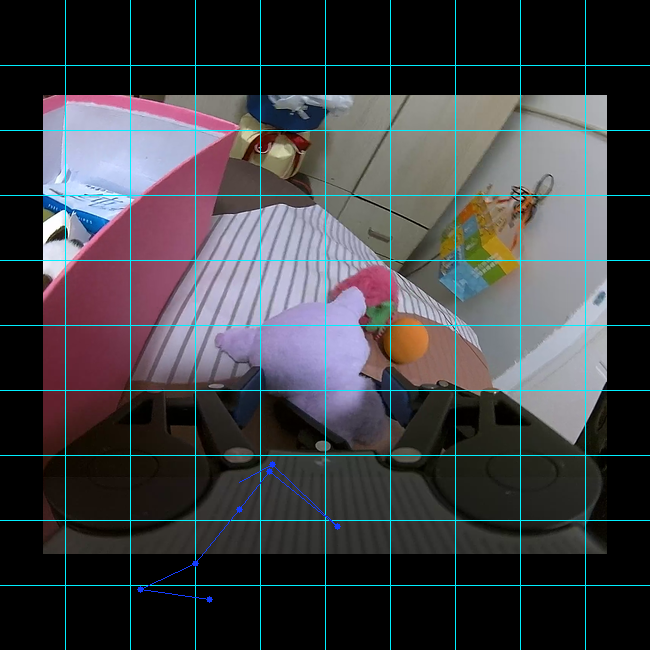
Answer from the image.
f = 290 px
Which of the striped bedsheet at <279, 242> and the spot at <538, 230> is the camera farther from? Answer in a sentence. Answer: Checking the striped bedsheet at <279, 242> against the spot at <538, 230>, the farther from the camera turns out to be the spot at <538, 230>.
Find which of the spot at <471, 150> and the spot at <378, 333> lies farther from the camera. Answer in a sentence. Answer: Between the spot at <471, 150> and the spot at <378, 333>, the object deeper in the scene is the spot at <471, 150>.
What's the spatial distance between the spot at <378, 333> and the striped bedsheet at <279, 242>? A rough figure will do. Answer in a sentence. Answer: The spot at <378, 333> and the striped bedsheet at <279, 242> are 0.13 meters apart.
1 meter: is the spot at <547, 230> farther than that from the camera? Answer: no
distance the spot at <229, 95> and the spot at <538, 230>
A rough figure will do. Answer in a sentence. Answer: A straight line from the spot at <229, 95> to the spot at <538, 230> would be 0.93 meters long.
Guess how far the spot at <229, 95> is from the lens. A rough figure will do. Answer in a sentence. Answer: From the viewpoint of this photo, the spot at <229, 95> is 0.60 meters away.
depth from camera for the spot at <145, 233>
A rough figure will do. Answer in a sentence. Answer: In camera coordinates, the spot at <145, 233> has a depth of 0.10 meters.
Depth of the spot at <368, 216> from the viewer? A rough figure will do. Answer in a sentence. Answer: The spot at <368, 216> has a depth from the camera of 0.97 meters.
